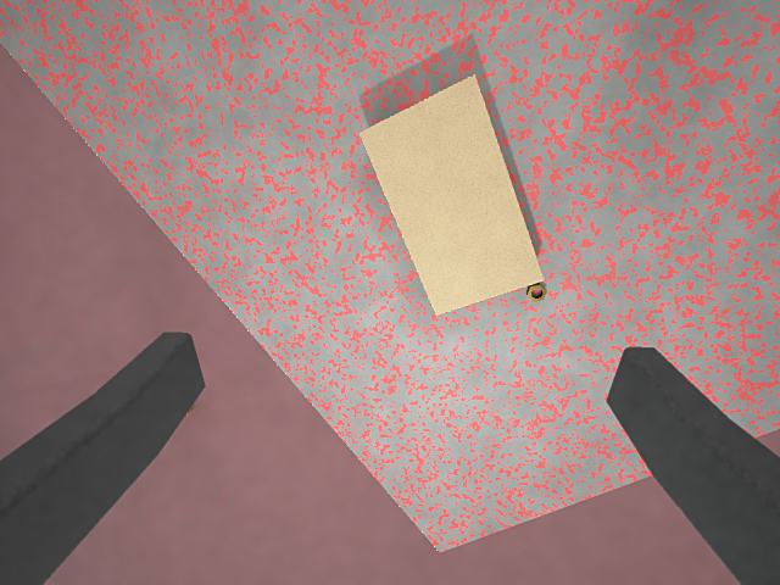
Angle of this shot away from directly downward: 22 deg
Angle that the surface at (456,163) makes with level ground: 0 deg
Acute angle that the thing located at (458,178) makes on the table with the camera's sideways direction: 66 deg
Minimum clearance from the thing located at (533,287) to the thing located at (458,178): 2 cm
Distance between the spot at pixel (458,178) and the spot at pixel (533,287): 16 cm
